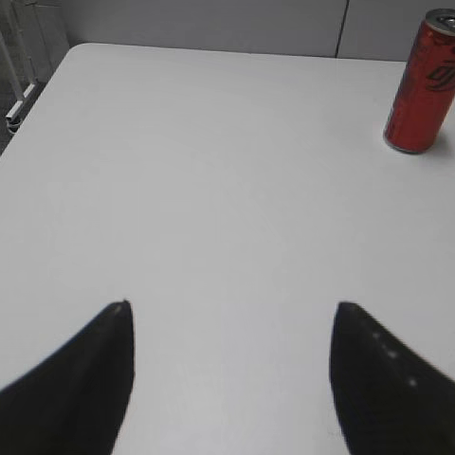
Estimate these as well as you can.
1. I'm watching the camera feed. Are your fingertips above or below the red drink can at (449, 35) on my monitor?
Below.
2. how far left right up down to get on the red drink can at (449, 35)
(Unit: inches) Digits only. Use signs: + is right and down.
(8.0, -3.0)
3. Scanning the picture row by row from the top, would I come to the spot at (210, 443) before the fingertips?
No.
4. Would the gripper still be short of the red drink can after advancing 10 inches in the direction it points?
Yes.
